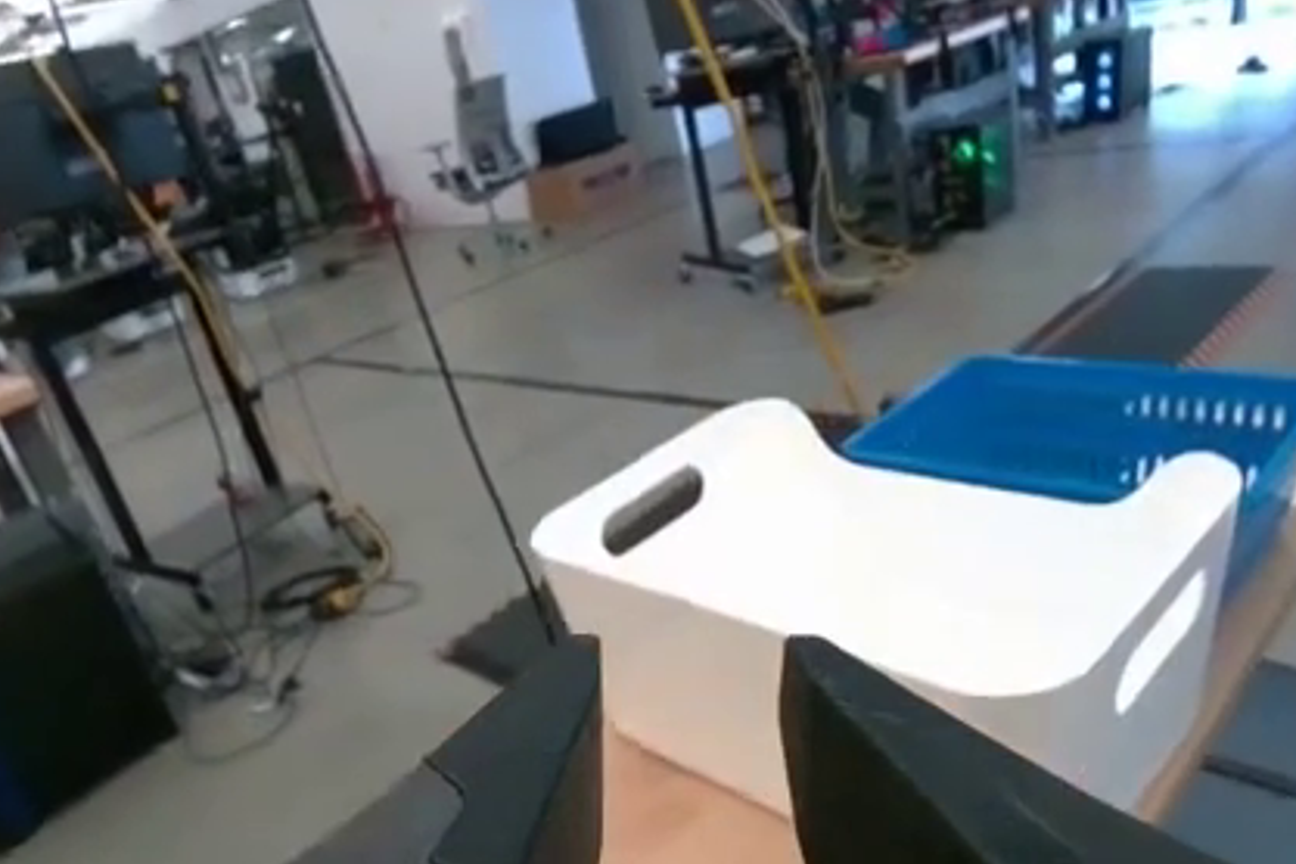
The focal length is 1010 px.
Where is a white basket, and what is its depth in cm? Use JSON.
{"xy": [1020, 601], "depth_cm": 36.7}
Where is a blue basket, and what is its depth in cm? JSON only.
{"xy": [1036, 427], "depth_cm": 46.6}
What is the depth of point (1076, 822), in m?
0.07
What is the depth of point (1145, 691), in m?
0.27
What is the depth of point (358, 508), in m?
3.20
